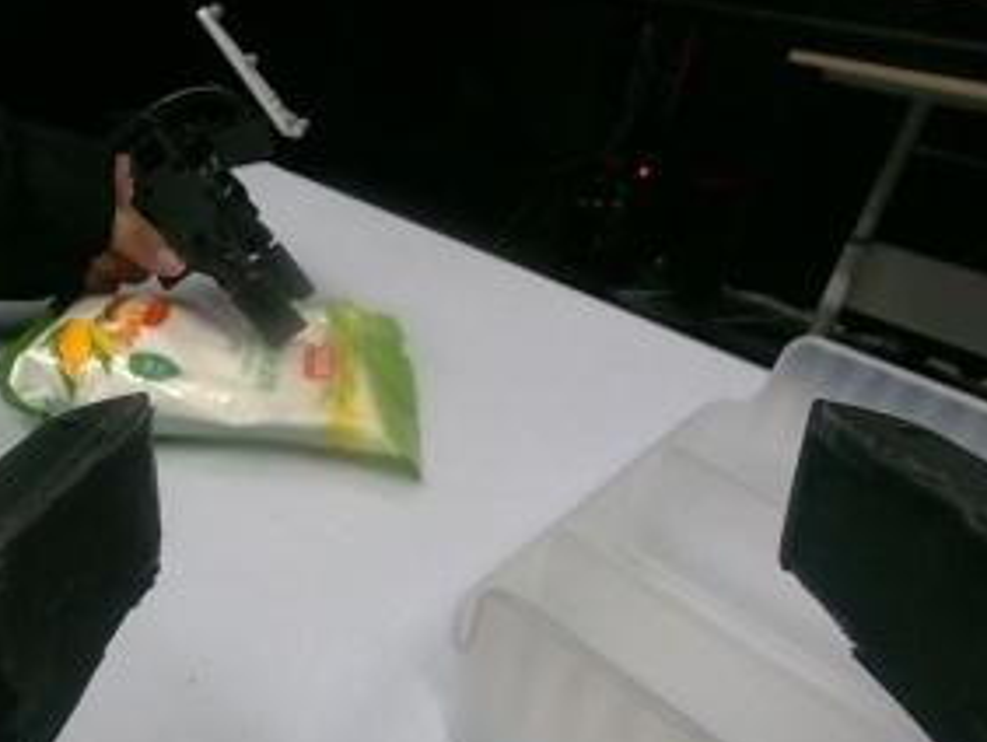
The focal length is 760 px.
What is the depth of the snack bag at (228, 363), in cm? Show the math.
Real span ~ 20.3 cm
Edges: (24, 332), (415, 393)
Span in the image = sqrt((415 - 24)**2 + (393 - 332)**2) = 396 px
Depth = focal length * real span / span in the image = 760 * 20.3 / 396 = 39.0 cm
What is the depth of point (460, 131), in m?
1.906
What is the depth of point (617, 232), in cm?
199.5
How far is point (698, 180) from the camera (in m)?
1.990
